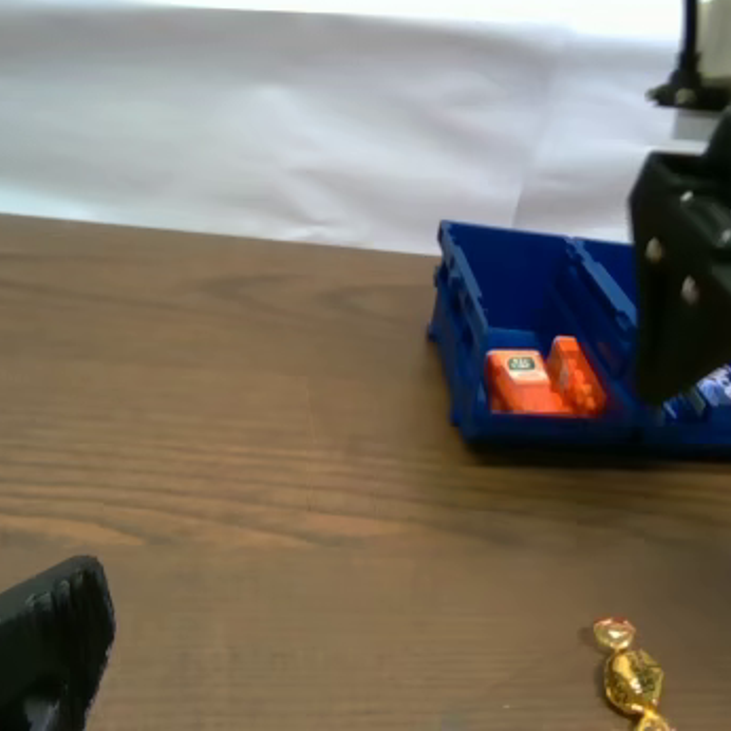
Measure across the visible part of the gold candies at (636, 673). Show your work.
True size ≈ 2.4 cm
Endpoints: (604, 680), (662, 669)
Size in the image = √((662 - 604)² + (680 - 669)²) = 59 px
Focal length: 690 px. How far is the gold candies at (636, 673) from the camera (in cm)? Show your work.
Distance = focal length · true size / size in the image = 690 · 2.4 / 59 = 28.1 cm
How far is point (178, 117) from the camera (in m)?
0.54
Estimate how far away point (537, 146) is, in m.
0.59
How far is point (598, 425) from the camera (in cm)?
38.9
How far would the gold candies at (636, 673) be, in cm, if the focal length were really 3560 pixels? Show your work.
Distance = focal length · true size / size in the image = 3560 · 2.4 / 59 = 144.8 cm
